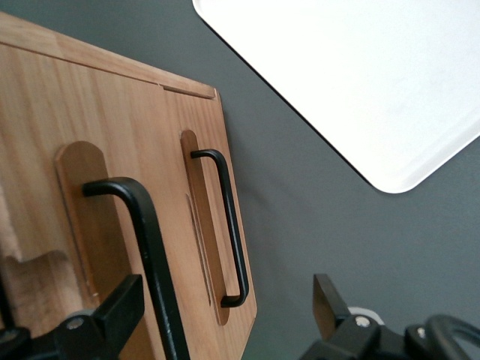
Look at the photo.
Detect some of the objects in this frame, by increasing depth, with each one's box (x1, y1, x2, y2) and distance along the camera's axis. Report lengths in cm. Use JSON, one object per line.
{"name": "wooden cabinet", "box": [0, 14, 256, 360], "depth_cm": 14.4}
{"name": "white tray", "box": [194, 0, 480, 193], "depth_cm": 34.1}

